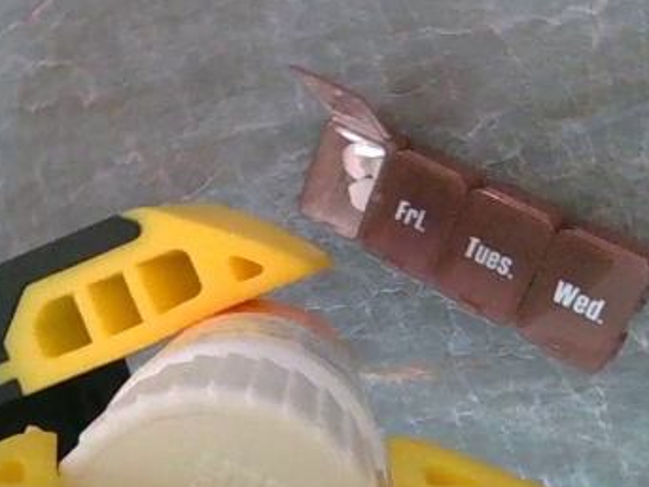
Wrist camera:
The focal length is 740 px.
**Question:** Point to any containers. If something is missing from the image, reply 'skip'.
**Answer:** (475, 249)

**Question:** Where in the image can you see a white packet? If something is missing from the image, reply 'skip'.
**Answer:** skip

